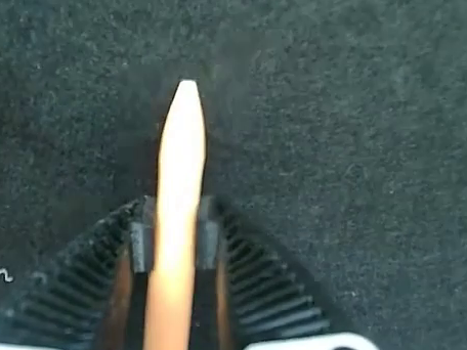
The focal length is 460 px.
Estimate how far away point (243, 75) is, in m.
0.14
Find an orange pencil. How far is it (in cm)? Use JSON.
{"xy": [178, 176], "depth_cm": 13.0}
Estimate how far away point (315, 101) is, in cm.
13.6
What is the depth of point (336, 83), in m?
0.14
